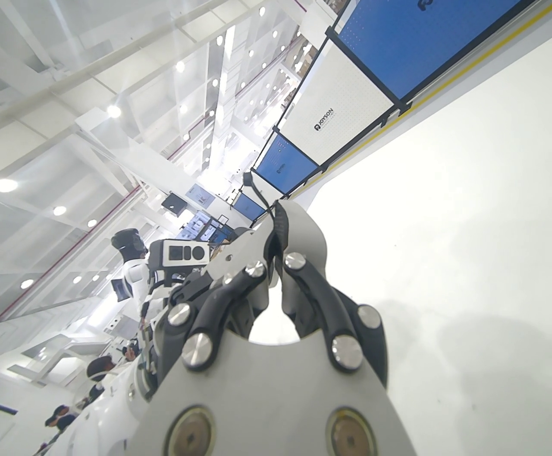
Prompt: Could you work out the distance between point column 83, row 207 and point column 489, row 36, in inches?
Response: 370 inches.

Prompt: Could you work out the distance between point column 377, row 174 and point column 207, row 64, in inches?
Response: 318 inches.

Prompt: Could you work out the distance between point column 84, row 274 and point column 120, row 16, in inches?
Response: 323 inches.

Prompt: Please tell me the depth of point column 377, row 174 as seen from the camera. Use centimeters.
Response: 41 centimeters.

